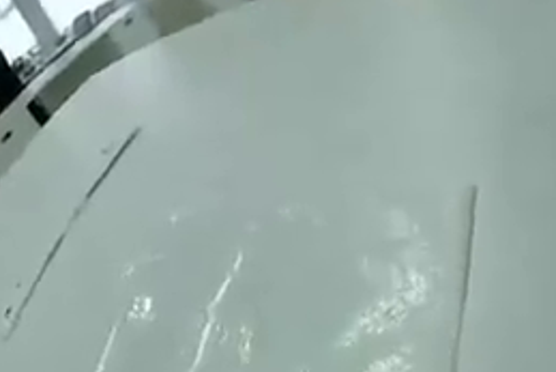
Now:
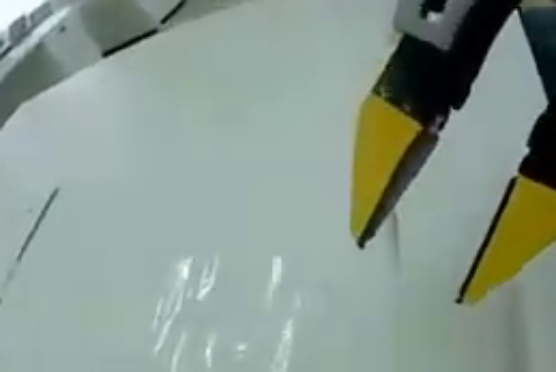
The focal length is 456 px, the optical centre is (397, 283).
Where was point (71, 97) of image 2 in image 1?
[142, 64]
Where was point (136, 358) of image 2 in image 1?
[233, 277]
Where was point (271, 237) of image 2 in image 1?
[409, 149]
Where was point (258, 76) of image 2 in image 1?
[367, 23]
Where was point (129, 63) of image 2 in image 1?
[213, 28]
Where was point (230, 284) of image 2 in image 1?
[361, 195]
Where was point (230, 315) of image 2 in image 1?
[363, 224]
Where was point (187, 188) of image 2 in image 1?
[297, 114]
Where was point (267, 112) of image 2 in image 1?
[384, 49]
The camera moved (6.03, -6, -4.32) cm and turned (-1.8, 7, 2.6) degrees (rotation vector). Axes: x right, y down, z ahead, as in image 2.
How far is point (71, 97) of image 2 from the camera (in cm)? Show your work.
Same point in image 1: (142, 64)
Lens distortion: too large to triangulate
Estimated depth ~ 69.3 cm
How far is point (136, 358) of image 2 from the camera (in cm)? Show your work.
Same point in image 1: (233, 277)
Lens distortion: too large to triangulate
Estimated depth ~ 28.7 cm
